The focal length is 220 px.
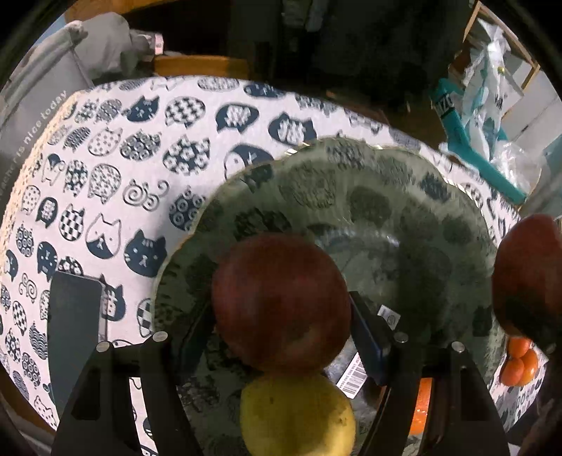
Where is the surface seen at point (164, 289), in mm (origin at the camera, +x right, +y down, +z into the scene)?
(-57, 26, 95)

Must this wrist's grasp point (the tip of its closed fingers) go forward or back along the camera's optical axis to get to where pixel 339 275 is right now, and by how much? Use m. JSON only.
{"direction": "back", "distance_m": 0.034}

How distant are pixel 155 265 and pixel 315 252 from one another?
116 millimetres

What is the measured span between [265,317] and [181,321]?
0.123ft

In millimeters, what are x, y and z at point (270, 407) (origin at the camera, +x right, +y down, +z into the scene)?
(-4, 81, 79)

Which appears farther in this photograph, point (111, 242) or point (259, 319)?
point (111, 242)

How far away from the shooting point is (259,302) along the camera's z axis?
3.08 inches

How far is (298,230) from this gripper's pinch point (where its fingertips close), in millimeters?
50

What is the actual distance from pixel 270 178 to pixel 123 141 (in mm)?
146

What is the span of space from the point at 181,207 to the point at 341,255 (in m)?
0.125

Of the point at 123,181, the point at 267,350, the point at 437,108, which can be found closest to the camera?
the point at 267,350

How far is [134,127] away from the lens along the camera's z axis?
15.3cm

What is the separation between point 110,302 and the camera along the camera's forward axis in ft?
0.406

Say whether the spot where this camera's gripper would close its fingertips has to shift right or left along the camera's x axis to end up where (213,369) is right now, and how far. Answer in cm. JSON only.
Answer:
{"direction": "left", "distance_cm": 4.5}

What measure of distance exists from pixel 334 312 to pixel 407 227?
0.403 feet

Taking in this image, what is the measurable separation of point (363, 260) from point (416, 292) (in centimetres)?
5.6

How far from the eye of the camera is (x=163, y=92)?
0.522 feet

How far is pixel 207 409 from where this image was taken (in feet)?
0.355

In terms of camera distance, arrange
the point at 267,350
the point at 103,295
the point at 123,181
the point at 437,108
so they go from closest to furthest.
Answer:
the point at 267,350 < the point at 103,295 < the point at 123,181 < the point at 437,108

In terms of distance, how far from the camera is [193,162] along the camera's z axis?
6.11 inches

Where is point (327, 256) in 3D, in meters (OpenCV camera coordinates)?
(0.023, 0.009, 0.100)

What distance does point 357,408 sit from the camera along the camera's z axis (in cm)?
11.7

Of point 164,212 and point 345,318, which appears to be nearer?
point 345,318

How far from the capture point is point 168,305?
97 millimetres

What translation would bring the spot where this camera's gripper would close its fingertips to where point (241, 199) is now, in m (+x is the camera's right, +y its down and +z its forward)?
(-0.027, -0.061, 0.021)

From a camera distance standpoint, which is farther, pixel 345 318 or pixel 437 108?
pixel 437 108

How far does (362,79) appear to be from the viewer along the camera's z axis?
415 millimetres
